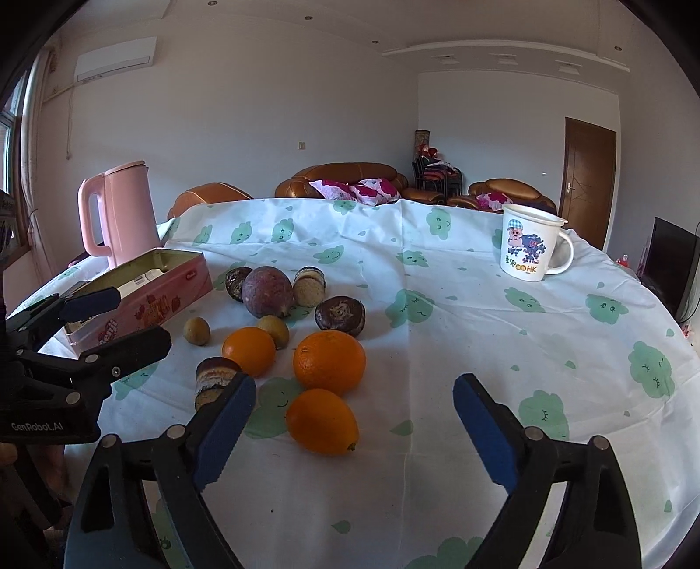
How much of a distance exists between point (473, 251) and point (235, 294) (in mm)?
365

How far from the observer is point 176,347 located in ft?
0.681

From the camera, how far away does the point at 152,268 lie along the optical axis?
34.1cm

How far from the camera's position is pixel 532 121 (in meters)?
2.687

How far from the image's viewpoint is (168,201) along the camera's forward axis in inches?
74.78

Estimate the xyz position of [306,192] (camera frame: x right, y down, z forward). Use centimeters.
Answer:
(-47.1, -109.9, 252.0)

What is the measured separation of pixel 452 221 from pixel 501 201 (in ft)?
10.716

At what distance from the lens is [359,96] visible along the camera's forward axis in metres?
2.956

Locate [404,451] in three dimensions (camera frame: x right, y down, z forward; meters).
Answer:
(0.028, 0.083, 0.131)

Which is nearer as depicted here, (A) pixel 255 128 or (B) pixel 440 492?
(B) pixel 440 492

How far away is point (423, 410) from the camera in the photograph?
0.155 meters

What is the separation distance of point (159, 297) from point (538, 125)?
15.303ft

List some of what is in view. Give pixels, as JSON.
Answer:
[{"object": "window", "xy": [10, 144]}]

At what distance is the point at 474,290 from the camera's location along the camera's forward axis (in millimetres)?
299

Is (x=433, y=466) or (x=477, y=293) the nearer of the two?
(x=433, y=466)

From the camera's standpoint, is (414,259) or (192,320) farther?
(414,259)

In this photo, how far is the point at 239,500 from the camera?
10.1cm

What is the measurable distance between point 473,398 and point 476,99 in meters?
4.908
